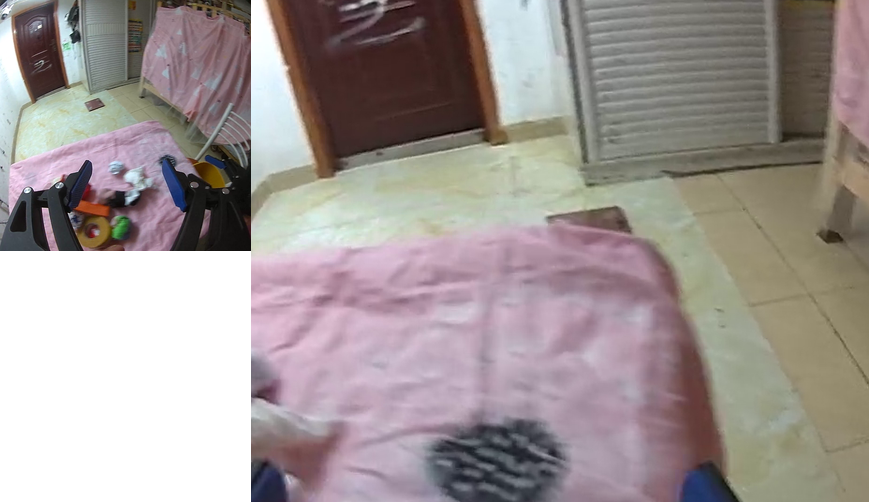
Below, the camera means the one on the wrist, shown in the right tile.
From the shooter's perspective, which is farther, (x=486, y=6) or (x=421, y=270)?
(x=486, y=6)

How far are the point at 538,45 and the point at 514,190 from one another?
73.4 centimetres

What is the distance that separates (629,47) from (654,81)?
6.12 inches

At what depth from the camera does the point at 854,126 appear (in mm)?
1412

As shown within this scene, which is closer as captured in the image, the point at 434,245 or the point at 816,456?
the point at 434,245

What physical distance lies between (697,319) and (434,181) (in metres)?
1.34

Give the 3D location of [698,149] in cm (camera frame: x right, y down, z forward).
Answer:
(52.0, -38.6, 210.6)

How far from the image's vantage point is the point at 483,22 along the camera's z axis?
2.36m

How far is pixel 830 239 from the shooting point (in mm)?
1682

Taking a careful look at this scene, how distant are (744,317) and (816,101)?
1.15 meters

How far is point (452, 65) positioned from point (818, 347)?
6.381 ft

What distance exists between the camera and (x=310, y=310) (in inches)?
11.84

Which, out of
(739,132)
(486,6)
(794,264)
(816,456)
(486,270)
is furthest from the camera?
(486,6)

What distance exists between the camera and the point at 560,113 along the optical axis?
8.285 feet

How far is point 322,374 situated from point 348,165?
2.59 metres

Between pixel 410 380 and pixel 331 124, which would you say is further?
pixel 331 124

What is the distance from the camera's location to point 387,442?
0.21 metres

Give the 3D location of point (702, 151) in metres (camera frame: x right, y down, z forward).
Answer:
(0.538, -0.379, 2.106)

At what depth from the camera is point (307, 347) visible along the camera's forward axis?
27.5cm

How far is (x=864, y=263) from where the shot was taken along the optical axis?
61.65 inches

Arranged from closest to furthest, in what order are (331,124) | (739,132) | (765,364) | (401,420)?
(401,420) → (765,364) → (739,132) → (331,124)

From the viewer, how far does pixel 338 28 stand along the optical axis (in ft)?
7.66

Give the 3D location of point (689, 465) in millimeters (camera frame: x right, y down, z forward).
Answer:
(51, 80, 206)
